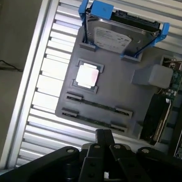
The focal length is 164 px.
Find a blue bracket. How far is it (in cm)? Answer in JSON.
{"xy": [97, 8], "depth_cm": 20.6}
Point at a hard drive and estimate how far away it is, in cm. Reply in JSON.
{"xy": [118, 37], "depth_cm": 25.4}
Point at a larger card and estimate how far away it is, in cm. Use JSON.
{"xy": [160, 120], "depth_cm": 28.9}
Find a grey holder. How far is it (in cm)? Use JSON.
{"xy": [124, 90], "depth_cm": 36.0}
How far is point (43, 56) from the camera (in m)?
0.37
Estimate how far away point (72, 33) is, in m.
0.36
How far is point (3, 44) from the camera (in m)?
1.17
